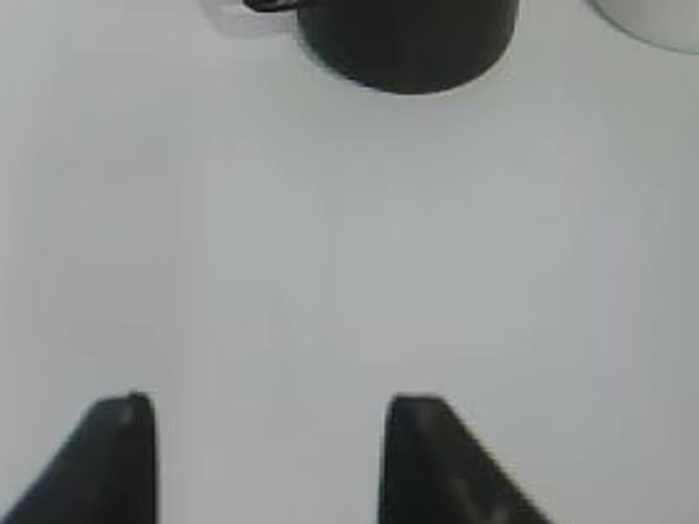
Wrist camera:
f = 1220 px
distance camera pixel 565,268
43.6 centimeters.
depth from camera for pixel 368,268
42.9 centimeters.
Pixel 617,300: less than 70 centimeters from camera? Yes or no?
Yes.
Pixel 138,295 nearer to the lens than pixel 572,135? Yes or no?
Yes.
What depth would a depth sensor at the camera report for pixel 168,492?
37.2 centimeters.
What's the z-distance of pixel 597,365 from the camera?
41.3 centimeters.
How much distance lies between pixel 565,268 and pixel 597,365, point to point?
4.0 centimeters.
